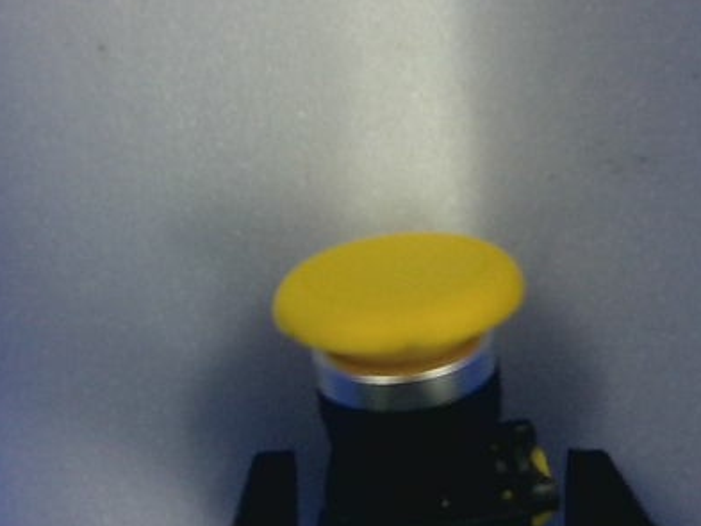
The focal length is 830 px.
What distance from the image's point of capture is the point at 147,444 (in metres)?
0.16

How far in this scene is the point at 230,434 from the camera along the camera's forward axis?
162 mm

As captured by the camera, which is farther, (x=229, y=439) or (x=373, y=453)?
(x=229, y=439)

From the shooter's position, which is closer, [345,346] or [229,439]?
[345,346]

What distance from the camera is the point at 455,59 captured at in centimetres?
14.4

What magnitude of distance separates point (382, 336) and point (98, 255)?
0.06m

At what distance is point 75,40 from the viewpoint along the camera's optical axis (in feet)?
0.47

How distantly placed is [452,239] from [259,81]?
4.4cm

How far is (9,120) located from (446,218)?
0.262 feet

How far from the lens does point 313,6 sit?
5.59 inches

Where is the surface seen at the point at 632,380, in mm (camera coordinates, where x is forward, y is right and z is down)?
(160, 54, 22)

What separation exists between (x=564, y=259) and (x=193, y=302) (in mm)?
69

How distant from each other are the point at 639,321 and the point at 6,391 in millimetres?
120

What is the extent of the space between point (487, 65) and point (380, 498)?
0.247 feet

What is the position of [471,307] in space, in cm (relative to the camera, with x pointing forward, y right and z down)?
(12.5, 1.8, 0.7)

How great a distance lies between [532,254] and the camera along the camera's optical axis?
0.504 ft

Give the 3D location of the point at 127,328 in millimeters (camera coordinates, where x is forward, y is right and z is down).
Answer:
(157, -41, 12)

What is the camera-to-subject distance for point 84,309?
0.511 feet

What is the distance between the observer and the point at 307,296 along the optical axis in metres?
0.13

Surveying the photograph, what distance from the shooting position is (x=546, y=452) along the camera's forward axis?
164 millimetres

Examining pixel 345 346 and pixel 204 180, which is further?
pixel 204 180
